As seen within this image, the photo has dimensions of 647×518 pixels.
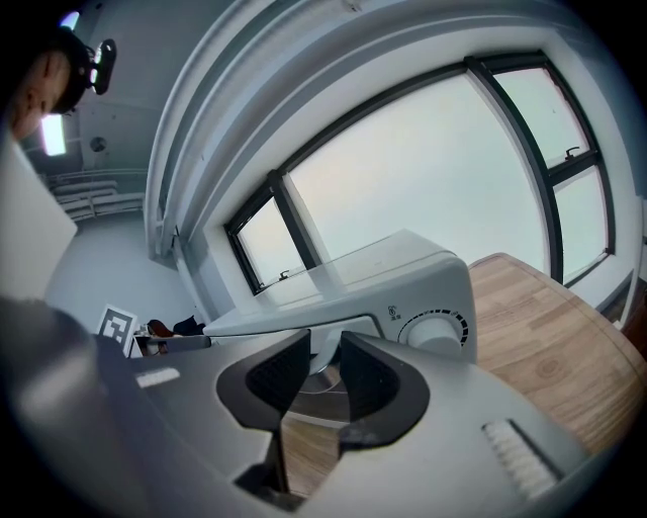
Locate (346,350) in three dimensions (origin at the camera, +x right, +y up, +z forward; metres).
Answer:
(0.013, -0.066, 0.095)

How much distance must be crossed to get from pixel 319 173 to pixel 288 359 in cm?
112.7

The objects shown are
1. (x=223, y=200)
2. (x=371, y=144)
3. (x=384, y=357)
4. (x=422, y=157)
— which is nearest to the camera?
(x=384, y=357)

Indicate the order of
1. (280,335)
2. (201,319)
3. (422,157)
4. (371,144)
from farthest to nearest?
(201,319) > (371,144) > (422,157) > (280,335)

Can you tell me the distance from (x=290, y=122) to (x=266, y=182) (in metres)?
0.588

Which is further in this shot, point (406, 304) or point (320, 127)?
point (320, 127)

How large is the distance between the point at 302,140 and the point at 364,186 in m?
0.529

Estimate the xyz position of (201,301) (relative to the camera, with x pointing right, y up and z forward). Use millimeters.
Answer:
(-1595, -599, 1578)

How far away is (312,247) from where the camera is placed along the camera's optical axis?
115.7 centimetres

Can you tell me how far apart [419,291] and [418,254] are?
0.143 feet

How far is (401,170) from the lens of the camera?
30.54 inches

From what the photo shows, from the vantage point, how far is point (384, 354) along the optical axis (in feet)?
0.228

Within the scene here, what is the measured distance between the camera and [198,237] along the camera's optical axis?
4.770 ft

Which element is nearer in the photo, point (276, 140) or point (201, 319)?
point (276, 140)

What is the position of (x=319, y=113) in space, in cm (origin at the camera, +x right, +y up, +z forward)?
(-4.0, 81.9, 69.5)

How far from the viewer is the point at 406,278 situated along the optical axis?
0.093 meters

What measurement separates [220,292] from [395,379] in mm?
1920

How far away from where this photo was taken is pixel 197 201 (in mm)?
1213

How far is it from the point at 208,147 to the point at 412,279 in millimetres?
1277

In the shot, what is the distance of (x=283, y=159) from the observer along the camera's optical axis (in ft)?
3.311

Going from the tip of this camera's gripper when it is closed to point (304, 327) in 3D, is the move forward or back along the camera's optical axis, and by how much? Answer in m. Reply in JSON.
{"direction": "forward", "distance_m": 0.027}

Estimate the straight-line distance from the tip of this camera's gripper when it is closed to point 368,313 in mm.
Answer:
39

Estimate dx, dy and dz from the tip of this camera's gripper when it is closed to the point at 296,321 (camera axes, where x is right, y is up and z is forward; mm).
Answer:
(-22, -10, 30)

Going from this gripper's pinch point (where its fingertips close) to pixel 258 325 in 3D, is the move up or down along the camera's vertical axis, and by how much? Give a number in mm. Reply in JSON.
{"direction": "down", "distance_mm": 27}

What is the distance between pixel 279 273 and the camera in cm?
146.3

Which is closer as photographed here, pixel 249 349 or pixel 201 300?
pixel 249 349

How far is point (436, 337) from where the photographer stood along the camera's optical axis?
3.17 inches
